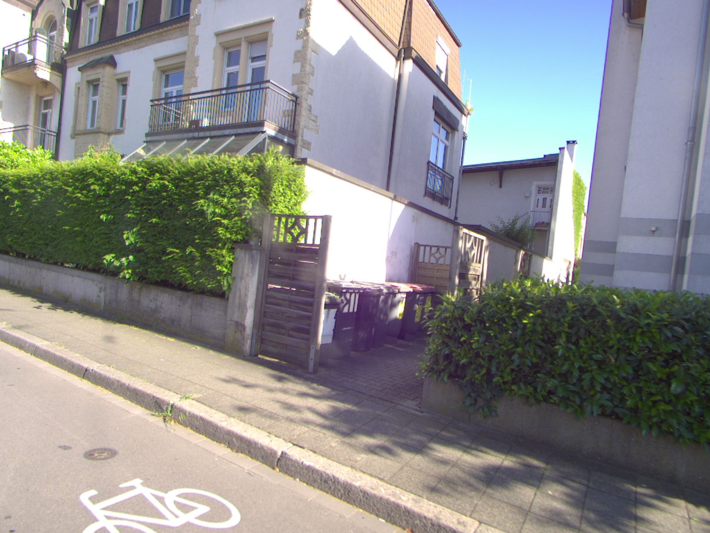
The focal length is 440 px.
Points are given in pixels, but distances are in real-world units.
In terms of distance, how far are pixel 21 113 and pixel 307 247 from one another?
22778 millimetres

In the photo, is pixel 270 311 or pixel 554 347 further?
pixel 270 311

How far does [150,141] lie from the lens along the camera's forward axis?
518 inches

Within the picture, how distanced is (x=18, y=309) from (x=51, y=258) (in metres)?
1.40

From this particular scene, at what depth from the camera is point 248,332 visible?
5736 millimetres

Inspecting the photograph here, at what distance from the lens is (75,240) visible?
8044mm

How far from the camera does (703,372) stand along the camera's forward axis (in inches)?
124

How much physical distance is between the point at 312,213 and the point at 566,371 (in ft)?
13.3

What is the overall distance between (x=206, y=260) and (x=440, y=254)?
503 centimetres

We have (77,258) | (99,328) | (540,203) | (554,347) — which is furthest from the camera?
(540,203)

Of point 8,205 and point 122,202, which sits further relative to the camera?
point 8,205

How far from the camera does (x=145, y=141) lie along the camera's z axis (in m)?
16.1

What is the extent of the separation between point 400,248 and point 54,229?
6.70m

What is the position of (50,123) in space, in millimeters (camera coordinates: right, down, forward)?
(-13563, -6111, 19955)

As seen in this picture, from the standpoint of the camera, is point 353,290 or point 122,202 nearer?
point 353,290

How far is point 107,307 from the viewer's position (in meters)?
7.62

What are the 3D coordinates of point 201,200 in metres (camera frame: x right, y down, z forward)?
(-2.14, -0.88, 6.17)

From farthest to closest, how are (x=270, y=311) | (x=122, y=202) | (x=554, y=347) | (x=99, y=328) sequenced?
(x=122, y=202) → (x=99, y=328) → (x=270, y=311) → (x=554, y=347)

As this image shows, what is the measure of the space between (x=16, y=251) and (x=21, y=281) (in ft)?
2.44

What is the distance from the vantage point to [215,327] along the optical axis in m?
6.09

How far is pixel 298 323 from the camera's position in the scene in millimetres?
5430

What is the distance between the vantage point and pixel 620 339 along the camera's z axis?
3.42 m

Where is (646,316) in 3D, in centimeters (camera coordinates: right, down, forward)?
(229, 38, 339)
